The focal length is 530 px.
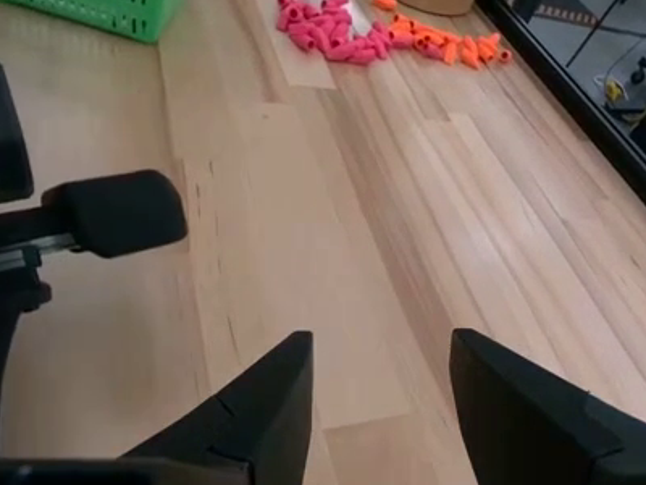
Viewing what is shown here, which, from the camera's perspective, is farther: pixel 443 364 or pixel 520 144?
pixel 520 144

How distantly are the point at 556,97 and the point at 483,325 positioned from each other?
33.3 cm

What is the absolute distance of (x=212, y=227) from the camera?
0.29 meters

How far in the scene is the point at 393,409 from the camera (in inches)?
9.72

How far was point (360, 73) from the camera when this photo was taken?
0.45 m

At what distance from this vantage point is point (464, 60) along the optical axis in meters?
0.52

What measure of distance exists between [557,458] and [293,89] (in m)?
0.37

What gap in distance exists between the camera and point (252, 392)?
76 millimetres

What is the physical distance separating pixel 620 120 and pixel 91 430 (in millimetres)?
2745

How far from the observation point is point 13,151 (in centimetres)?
14.5

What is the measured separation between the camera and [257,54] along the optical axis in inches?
16.68

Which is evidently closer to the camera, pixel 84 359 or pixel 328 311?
pixel 84 359

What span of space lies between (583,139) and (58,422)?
0.48 metres

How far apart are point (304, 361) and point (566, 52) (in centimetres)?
314.7

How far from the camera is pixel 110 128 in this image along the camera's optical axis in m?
0.32

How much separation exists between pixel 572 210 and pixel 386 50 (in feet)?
0.71

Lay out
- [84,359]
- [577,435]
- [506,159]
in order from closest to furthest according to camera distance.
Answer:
1. [577,435]
2. [84,359]
3. [506,159]

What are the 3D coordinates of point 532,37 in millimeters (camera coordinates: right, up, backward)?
(228, 222, -567)

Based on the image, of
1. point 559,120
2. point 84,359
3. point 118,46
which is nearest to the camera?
point 84,359

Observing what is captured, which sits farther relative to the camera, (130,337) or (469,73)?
(469,73)

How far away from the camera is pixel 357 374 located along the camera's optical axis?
0.835 ft

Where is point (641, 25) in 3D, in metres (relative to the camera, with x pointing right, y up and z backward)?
(2.074, 1.410, -3.357)

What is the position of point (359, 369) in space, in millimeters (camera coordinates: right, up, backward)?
(18, -63, -257)
